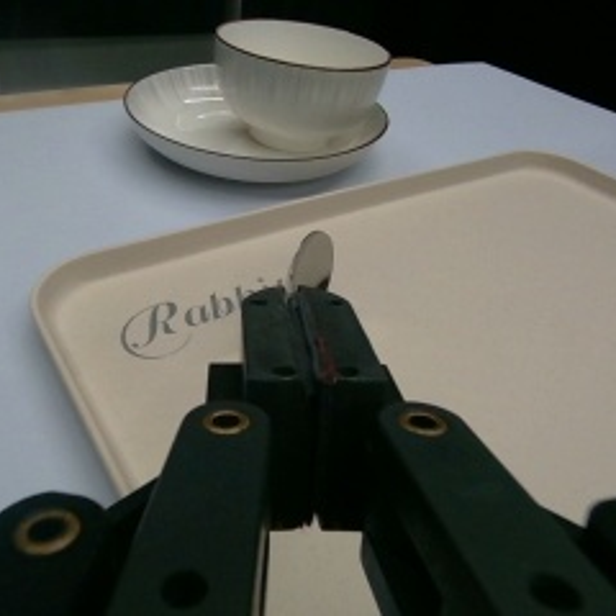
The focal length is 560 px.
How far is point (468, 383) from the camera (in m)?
0.230
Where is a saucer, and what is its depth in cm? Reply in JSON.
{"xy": [188, 127], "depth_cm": 40.5}
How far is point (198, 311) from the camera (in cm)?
25.2
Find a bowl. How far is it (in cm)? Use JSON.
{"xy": [301, 70], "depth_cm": 31.9}
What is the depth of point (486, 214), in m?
0.344
